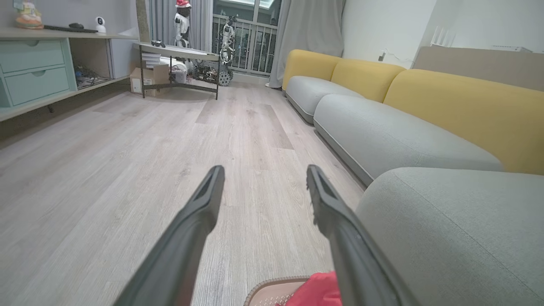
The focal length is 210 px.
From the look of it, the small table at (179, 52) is 1.81 m from the camera.
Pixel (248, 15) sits 3.41 m from the camera.
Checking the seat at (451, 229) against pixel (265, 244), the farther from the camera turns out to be pixel (265, 244).
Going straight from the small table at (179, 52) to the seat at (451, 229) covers 2.08 m.
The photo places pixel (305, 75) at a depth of 2.84 m.
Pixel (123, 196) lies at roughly 0.80 m from the camera.
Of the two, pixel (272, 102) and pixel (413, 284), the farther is pixel (272, 102).
